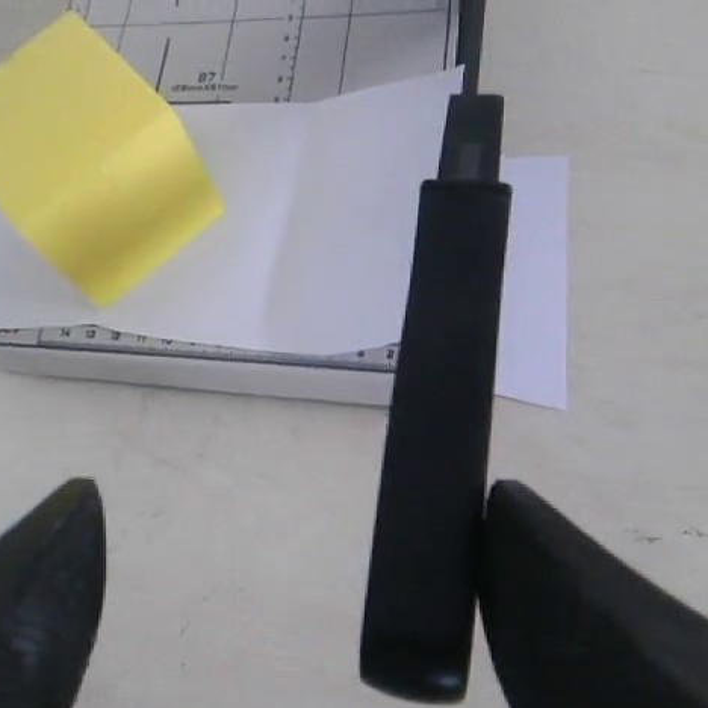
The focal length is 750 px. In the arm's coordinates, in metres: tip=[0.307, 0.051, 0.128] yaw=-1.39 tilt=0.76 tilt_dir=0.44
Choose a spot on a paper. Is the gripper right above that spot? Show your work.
Paper: pixel (82, 155)
Going straight down, the gripper lands at: (388, 588)
Gap right in the image ≈ -0.078 m
Gap up in the image ≈ 0.120 m
Image right, in the arm's axes = (cos(yaw), sin(yaw)) = (cos(-1.39), sin(-1.39)) = (0.180, -0.984)
Image up, in the arm's axes = (-sin(yaw), cos(yaw)) = (0.984, 0.180)
Move = gap right × image right + gap up × image up = -0.078 × (0.180, -0.984) + 0.120 × (0.984, 0.180) = (0.104, 0.098) m
Goal = tip + move = (0.307, 0.051) + (0.104, 0.098) = (0.411, 0.149) m
Length of the move = √(0.104² + 0.098²) = 0.143 m
Lined up (within 0.02 m)? 0.143 ≥ 0.02, so no
